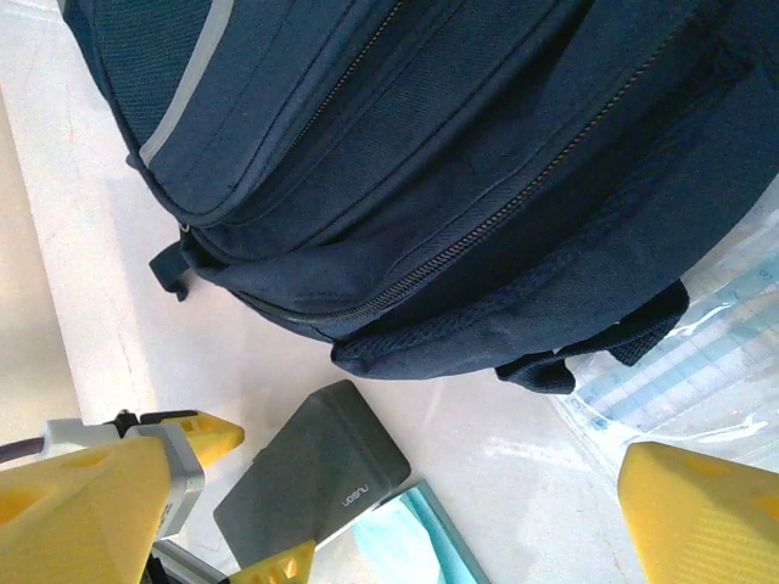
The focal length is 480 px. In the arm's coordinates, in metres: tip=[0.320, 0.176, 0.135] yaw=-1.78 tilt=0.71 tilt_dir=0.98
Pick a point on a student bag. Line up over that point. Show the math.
Student bag: at (426, 146)
Where the gripper would land: (550, 352)
Offset right in the picture ≈ -0.034 m
Offset up in the picture ≈ 0.065 m
Picture right, in the arm's axes = (cos(yaw), sin(yaw)) = (cos(-1.78), sin(-1.78)) = (-0.208, -0.978)
Picture up, in the arm's axes = (-sin(yaw), cos(yaw)) = (0.978, -0.208)
Move = offset right × picture right + offset up × picture up = -0.034 × (-0.208, -0.978) + 0.065 × (0.978, -0.208) = (0.071, 0.020) m
Goal = tip + move = (0.320, 0.176) + (0.071, 0.020) = (0.391, 0.196) m
Distance to move = √(0.071² + 0.020²) = 0.074 m
Lined up before the move (within 0.02 m)? 0.074 ≥ 0.02, so no
